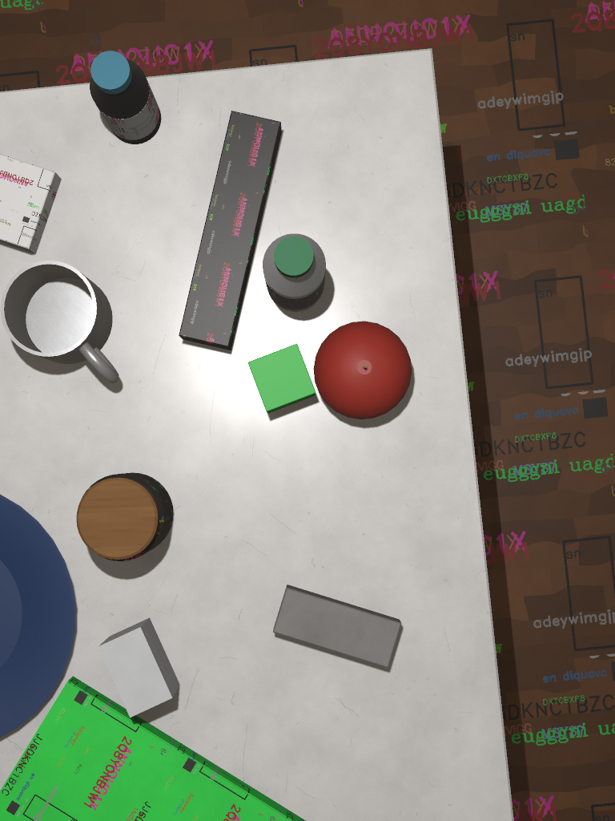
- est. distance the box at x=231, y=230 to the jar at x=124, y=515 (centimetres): 25.9
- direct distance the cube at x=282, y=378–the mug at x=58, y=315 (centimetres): 20.8
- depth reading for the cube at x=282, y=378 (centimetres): 104.0
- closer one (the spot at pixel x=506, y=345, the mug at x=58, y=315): mug at x=58, y=315
